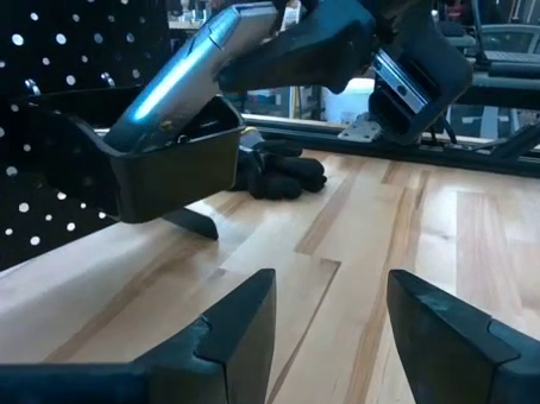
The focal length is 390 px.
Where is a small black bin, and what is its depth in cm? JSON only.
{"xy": [140, 185], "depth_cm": 20.1}
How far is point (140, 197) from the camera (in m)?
0.20
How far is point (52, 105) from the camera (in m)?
0.25
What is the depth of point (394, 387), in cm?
20.3
